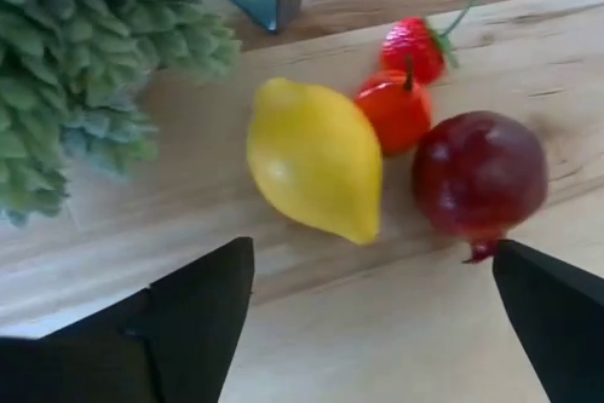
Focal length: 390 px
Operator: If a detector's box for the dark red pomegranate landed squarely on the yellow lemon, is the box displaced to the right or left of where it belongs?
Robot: Left
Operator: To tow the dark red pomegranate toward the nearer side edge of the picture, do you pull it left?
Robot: No
